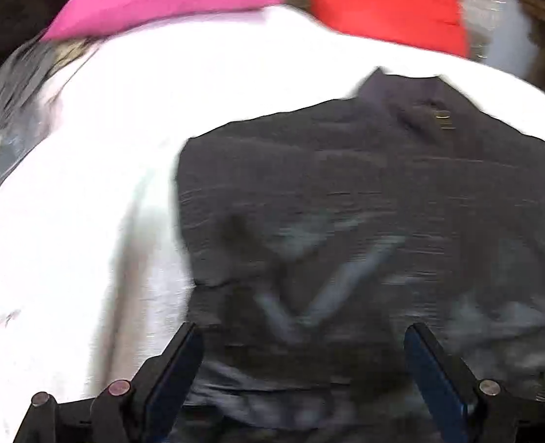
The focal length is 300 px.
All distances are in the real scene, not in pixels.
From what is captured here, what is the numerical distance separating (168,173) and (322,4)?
24.92 inches

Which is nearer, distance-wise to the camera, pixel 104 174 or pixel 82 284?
pixel 82 284

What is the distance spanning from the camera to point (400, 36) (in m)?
0.577

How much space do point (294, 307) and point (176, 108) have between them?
36.0cm

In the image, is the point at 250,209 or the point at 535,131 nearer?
the point at 250,209

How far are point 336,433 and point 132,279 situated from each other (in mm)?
203

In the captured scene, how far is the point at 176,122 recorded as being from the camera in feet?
1.266

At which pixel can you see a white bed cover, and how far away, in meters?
[58,252], 0.268 meters

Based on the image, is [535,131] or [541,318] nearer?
[541,318]

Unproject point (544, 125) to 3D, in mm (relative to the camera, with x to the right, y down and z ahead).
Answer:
(524, -208, 383)

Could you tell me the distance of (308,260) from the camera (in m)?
0.202

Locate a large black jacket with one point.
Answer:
[377,223]

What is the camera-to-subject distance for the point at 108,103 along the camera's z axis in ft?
1.433

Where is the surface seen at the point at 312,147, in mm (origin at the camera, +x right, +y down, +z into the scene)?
(38, -73, 286)

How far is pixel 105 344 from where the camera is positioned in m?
0.202

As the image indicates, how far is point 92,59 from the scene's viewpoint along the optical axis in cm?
42.0

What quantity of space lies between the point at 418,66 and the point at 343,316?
1.712 ft

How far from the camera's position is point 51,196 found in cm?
33.2

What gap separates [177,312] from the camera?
0.707 feet
